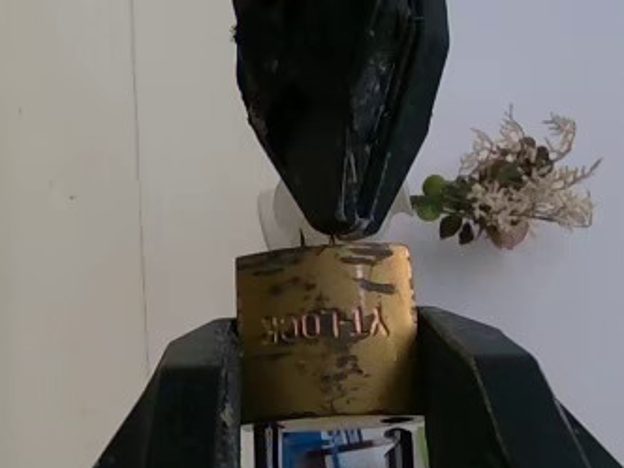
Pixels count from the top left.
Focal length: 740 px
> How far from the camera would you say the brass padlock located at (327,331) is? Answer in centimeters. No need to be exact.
10 cm
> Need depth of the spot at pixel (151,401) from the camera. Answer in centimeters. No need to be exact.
7 cm
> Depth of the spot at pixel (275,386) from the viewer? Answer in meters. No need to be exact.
0.10 m
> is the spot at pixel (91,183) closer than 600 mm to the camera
Yes
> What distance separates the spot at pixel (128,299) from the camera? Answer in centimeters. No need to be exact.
35 cm
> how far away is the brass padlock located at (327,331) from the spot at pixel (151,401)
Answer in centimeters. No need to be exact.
3 cm
